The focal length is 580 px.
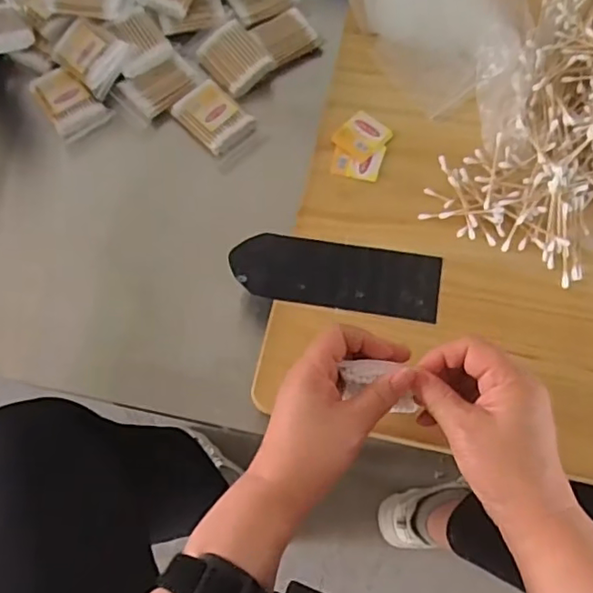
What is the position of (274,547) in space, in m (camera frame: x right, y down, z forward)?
(-0.013, 0.145, 0.332)

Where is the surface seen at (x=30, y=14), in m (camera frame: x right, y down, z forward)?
(-0.285, -0.303, 0.617)

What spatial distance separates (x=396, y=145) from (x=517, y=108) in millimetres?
113

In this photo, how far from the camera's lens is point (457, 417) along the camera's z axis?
359 mm

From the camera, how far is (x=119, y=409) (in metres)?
0.522

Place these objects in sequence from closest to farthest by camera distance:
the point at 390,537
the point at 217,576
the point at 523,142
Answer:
the point at 217,576 → the point at 523,142 → the point at 390,537

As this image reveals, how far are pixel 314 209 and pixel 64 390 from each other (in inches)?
10.88

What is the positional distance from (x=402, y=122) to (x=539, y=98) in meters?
0.124

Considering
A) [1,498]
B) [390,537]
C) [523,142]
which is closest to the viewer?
[1,498]

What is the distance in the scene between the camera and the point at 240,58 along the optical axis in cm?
61.0

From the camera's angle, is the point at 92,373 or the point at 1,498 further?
the point at 92,373

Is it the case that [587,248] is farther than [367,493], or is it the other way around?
[367,493]

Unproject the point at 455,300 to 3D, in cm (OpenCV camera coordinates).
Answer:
(13.5, 0.3, 48.9)

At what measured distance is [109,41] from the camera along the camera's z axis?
1.938 ft

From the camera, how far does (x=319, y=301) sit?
1.608ft

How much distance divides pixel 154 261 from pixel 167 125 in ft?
0.503

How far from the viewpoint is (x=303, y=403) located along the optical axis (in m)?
0.367

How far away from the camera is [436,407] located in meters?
0.375

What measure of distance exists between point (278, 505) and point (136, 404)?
23.6 centimetres

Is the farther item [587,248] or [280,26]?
[280,26]

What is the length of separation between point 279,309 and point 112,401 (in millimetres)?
179

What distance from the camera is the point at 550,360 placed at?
47.4cm

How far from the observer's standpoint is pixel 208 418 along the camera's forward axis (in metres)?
0.514
